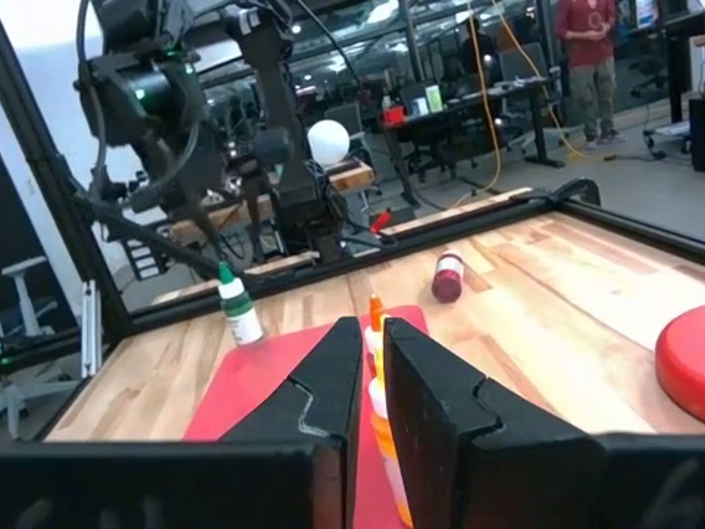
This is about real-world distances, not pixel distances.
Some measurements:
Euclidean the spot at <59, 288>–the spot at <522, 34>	451 cm
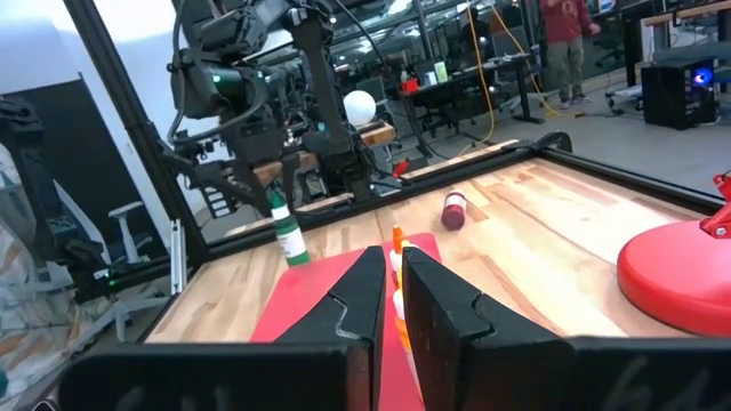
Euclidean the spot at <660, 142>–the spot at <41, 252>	364 cm
